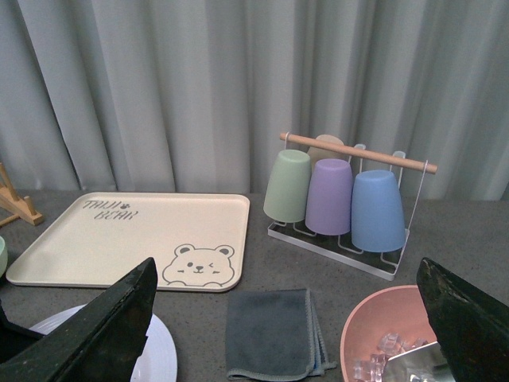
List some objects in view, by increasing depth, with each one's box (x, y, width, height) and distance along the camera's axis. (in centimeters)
- pink bowl: [340, 285, 97, 97], 29.7 cm
- white plate: [30, 306, 147, 76], 35.8 cm
- dark gray cloth: [226, 290, 110, 91], 40.7 cm
- blue cup: [352, 170, 54, 82], 44.9 cm
- purple cup: [305, 158, 48, 78], 48.0 cm
- green cup: [0, 236, 8, 40], 50.0 cm
- white cup rack: [268, 133, 169, 148], 51.3 cm
- green cup: [263, 150, 48, 73], 51.7 cm
- cream bear tray: [6, 193, 244, 99], 58.5 cm
- wooden stand: [0, 162, 44, 65], 64.4 cm

